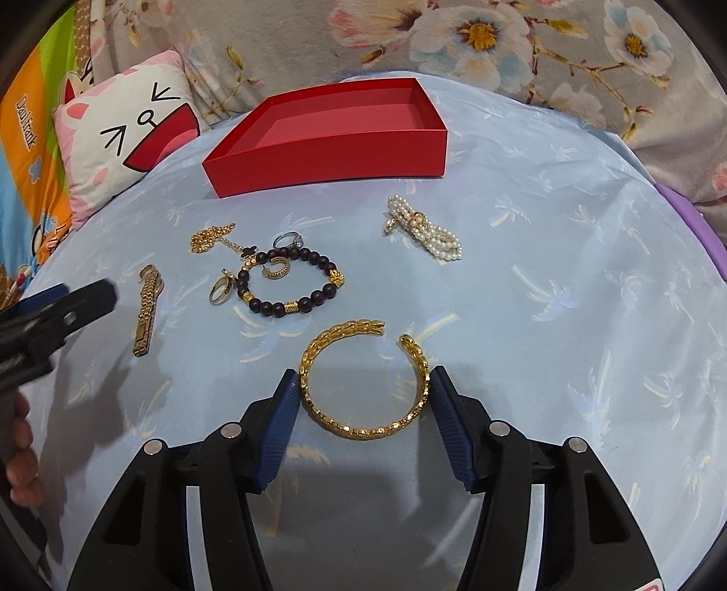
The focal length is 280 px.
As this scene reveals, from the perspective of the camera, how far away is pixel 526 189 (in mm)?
233

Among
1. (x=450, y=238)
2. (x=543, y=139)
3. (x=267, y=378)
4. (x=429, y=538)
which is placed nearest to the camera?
(x=429, y=538)

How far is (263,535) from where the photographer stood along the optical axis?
8.2 centimetres

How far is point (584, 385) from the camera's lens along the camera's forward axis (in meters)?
0.110

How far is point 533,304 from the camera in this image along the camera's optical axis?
146mm

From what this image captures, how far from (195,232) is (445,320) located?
230 mm

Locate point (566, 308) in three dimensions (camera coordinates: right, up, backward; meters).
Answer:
(0.124, -0.002, -0.142)

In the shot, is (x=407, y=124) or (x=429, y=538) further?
(x=407, y=124)

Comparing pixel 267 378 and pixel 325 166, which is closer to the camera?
pixel 267 378

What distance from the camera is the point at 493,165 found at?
0.868ft

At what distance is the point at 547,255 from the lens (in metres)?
0.171

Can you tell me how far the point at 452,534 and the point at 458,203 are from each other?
0.228m

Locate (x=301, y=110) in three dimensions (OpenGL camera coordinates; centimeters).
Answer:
(-10.6, 32.4, -37.6)

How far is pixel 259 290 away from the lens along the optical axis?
0.169 m

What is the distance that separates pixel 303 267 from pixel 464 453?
0.476ft

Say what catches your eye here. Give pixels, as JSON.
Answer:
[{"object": "open gold cuff bangle", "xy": [363, 377]}, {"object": "pearl strand bracelet", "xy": [425, 234]}]

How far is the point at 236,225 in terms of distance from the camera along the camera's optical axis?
220mm
